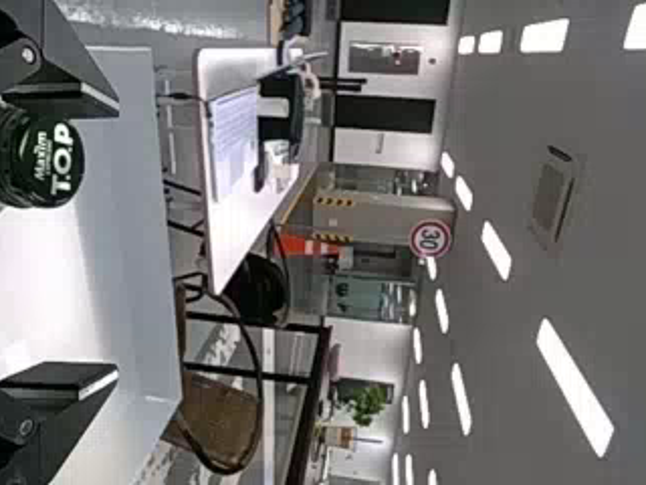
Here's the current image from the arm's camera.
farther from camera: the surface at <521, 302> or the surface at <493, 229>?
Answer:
My answer is the surface at <493, 229>.
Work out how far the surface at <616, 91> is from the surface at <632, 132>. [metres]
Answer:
About 0.42 metres apart.
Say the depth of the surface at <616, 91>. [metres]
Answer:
The camera is 3.12 metres from the surface at <616, 91>.
